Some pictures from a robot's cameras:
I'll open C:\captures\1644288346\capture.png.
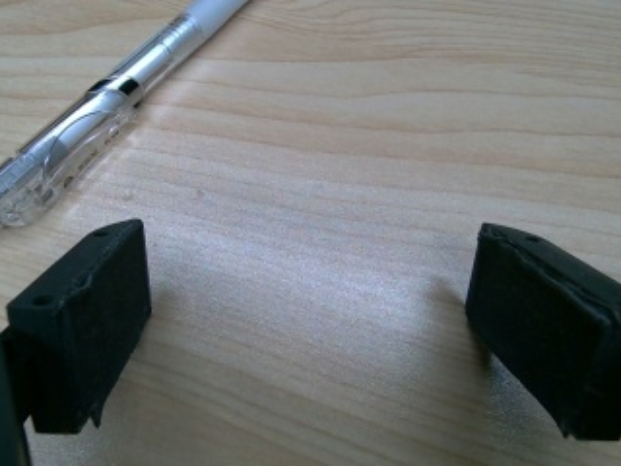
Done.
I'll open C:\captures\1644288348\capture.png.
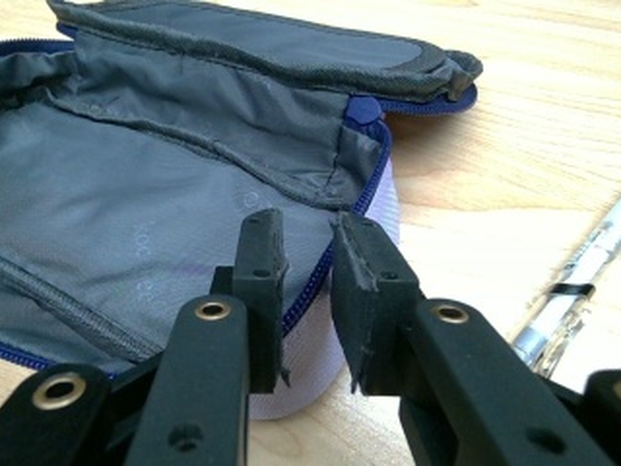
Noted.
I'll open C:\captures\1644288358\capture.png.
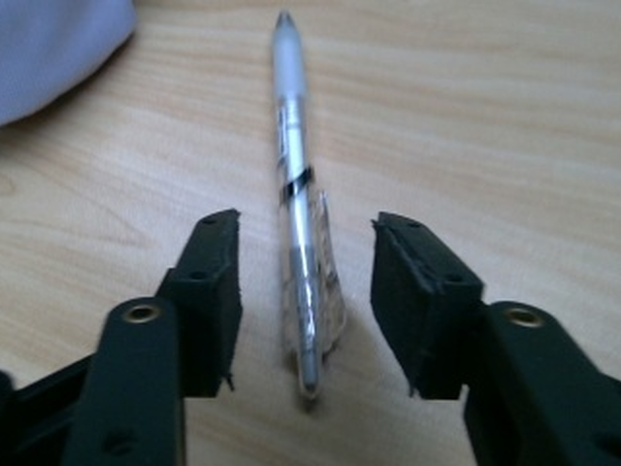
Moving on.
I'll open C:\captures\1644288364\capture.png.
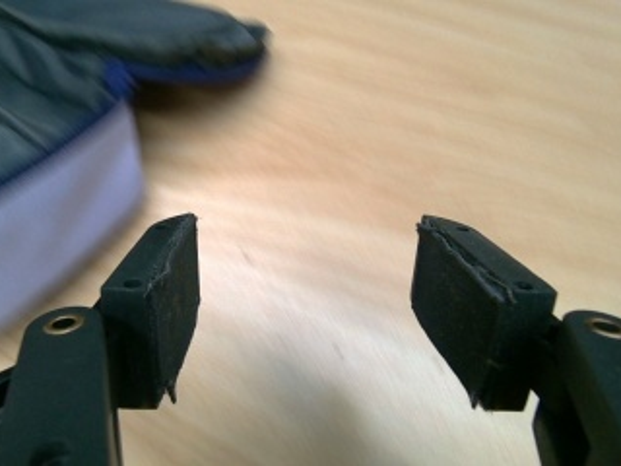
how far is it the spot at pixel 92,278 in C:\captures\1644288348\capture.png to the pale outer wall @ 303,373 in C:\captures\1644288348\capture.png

9.2 centimeters

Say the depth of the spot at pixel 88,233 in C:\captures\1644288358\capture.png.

12.3 centimeters

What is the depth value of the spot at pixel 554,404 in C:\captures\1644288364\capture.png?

7.1 centimeters

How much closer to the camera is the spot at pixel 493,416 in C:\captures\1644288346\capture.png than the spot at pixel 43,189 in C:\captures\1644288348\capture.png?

7.6 centimeters

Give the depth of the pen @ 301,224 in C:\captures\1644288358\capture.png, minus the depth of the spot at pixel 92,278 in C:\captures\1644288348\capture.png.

-3.4 centimeters

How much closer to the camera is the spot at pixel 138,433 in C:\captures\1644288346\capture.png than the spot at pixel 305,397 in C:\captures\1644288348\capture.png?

2.8 centimeters

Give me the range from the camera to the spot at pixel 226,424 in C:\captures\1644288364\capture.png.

12.5 centimeters

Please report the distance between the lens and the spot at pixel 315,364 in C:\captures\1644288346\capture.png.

9.7 centimeters

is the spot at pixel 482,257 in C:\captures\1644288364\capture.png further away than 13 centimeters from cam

no

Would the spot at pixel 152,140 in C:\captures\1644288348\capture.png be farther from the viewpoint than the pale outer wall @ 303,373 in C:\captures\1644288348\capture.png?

yes

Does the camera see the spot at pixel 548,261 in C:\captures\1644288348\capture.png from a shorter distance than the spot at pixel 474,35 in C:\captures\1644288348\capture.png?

yes

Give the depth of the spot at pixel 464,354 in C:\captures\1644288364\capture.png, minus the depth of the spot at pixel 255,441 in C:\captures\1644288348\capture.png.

-4.0 centimeters

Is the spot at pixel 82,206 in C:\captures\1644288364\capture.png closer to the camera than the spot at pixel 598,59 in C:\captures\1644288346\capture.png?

yes

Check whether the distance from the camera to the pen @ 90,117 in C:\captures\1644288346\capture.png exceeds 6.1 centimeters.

yes

